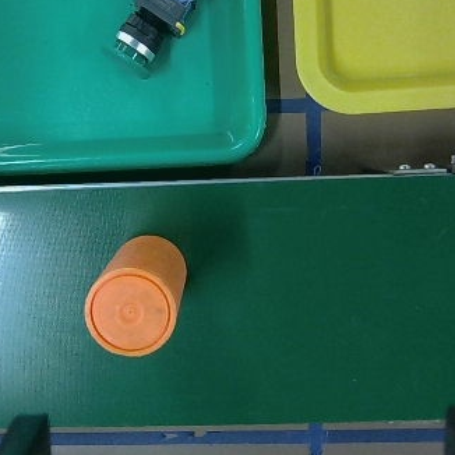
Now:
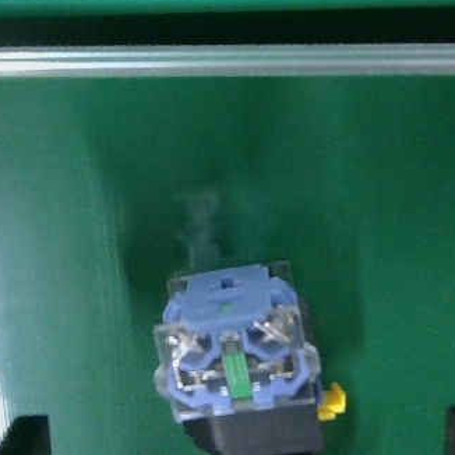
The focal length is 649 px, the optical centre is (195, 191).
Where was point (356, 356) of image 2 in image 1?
hidden
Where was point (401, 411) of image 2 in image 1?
hidden
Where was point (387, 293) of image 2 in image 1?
hidden
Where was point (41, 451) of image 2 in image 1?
on the gripper
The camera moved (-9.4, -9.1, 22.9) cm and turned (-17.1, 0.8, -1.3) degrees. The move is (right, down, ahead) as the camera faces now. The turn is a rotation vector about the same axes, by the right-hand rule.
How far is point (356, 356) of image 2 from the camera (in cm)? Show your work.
Same point in image 1: hidden, so can't triangulate
Depth ≈ 16.9 cm
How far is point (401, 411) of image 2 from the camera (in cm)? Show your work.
Same point in image 1: hidden, so can't triangulate
Depth ≈ 17.5 cm
